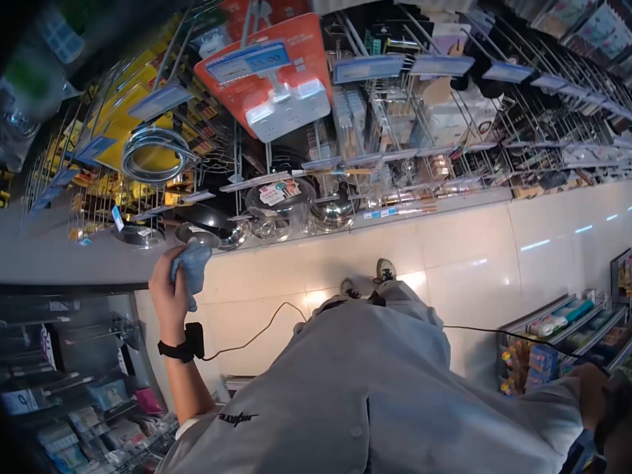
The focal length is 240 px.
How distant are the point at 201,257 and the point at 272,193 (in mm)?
586

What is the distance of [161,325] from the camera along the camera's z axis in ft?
1.097

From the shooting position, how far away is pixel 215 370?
6.158ft

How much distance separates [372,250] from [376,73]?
141.1 cm

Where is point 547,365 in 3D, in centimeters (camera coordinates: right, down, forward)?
(128.3, 74.2, 74.2)

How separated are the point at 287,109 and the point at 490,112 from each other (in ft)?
2.262

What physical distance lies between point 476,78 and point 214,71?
67.4 cm

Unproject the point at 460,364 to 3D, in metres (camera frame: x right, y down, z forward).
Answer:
(1.134, 1.033, 1.498)

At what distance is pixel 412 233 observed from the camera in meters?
1.553

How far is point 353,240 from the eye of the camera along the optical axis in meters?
1.609

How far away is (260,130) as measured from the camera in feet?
1.182

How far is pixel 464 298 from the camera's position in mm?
1582

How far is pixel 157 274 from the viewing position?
0.333 meters

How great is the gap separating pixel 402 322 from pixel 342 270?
3.942 feet

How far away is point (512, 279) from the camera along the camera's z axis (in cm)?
152.1

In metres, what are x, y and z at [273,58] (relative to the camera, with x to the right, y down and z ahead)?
(-0.046, -0.175, 0.191)

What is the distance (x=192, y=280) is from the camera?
0.413m
